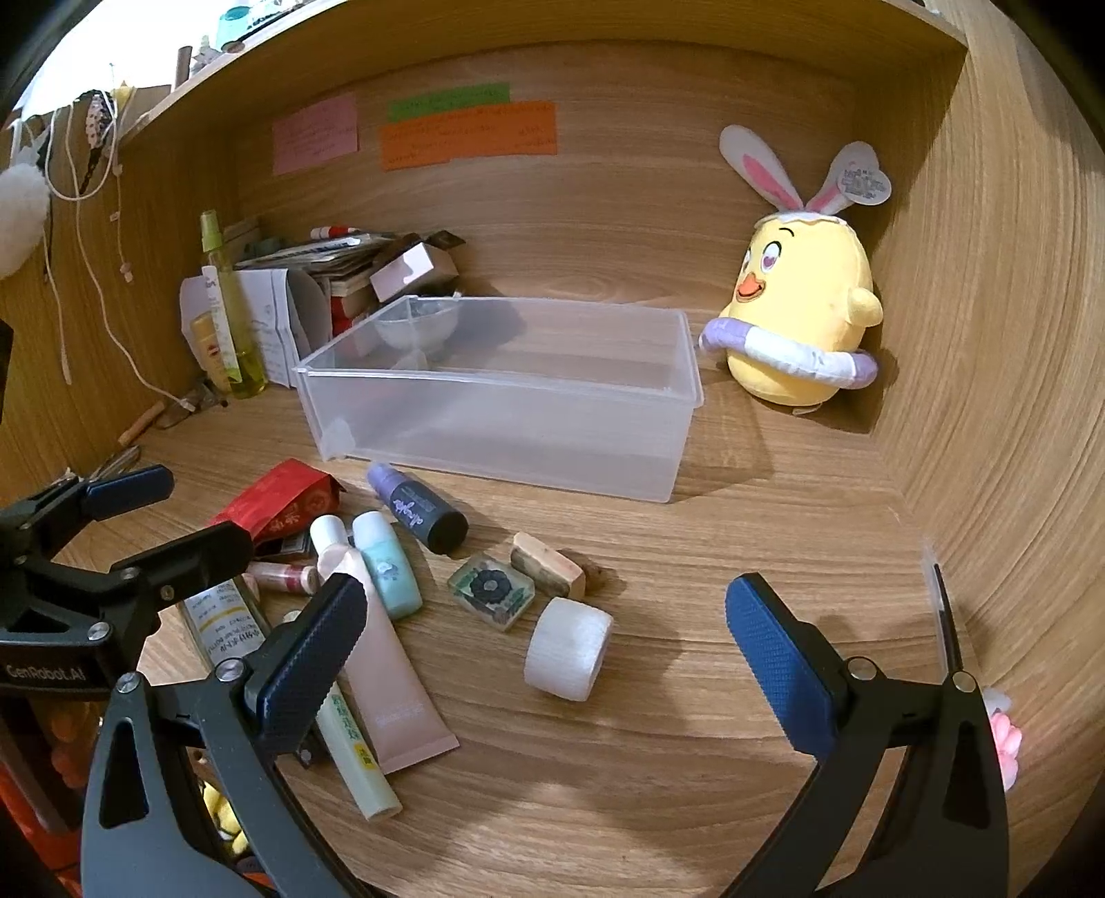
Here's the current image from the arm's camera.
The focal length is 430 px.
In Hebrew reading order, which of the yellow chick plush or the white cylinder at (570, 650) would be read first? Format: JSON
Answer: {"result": "the yellow chick plush"}
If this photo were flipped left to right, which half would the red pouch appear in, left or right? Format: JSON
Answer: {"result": "right"}
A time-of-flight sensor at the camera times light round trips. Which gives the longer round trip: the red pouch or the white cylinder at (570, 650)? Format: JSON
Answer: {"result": "the red pouch"}
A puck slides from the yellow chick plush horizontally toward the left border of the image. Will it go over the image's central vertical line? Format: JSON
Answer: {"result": "yes"}
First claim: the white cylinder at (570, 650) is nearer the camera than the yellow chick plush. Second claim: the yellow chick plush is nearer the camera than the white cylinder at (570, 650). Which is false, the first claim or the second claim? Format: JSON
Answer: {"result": "the second claim"}
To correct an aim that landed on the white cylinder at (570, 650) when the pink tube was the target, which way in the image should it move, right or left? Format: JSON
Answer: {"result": "left"}
